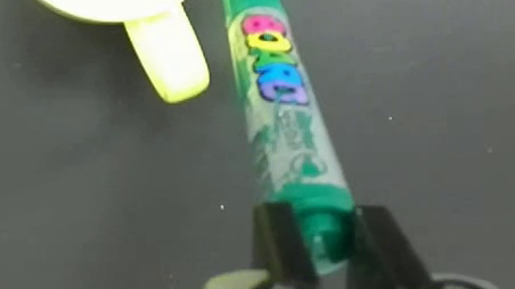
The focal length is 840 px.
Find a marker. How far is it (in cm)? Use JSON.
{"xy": [296, 165], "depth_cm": 17.8}
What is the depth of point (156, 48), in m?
0.309
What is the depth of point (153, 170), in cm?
39.5
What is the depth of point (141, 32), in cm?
30.8
